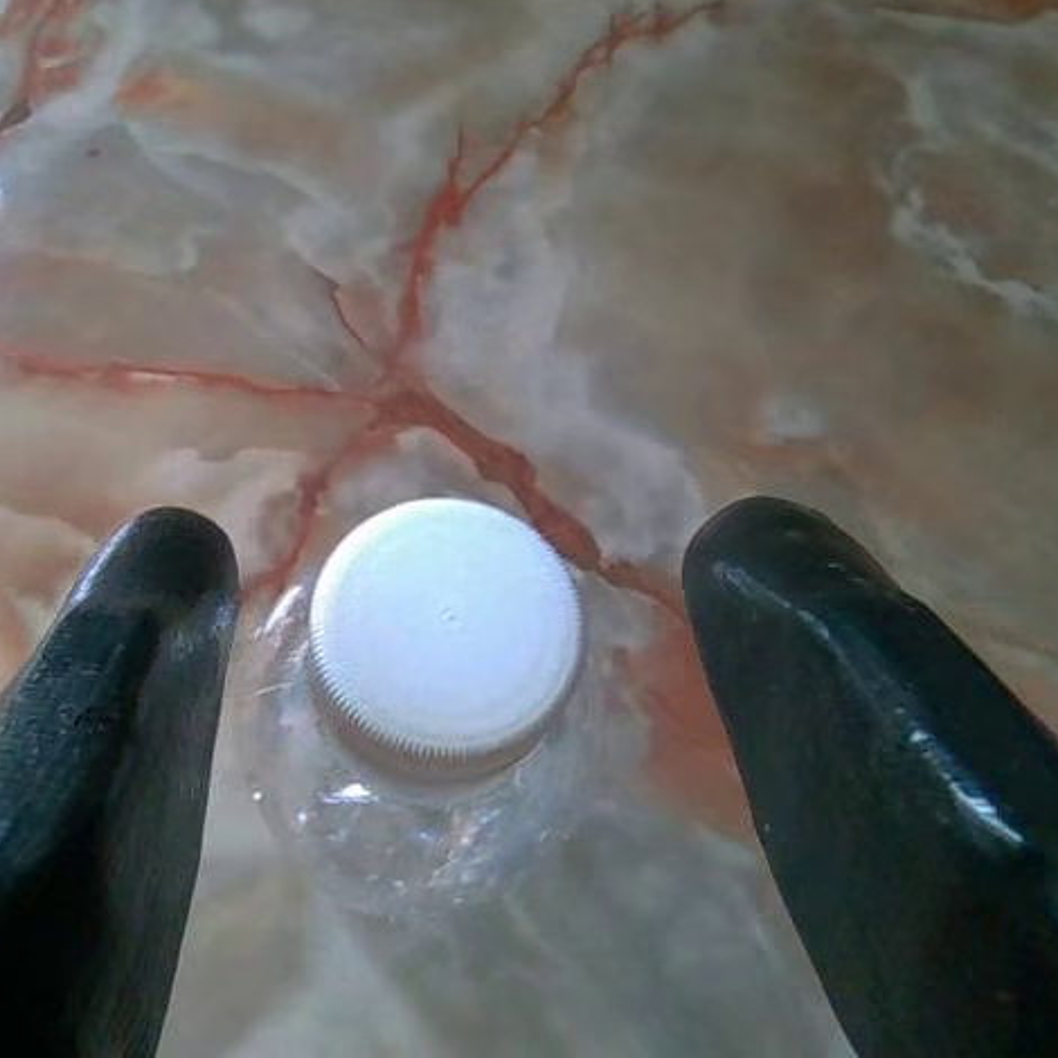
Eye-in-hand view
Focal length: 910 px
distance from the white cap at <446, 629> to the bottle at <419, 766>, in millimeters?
Roughly 14 millimeters
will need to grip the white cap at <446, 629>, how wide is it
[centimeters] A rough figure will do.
Roughly 3 centimeters
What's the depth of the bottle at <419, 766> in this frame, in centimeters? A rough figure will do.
Roughly 9 centimeters
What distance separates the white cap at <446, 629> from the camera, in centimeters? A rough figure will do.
Roughly 9 centimeters
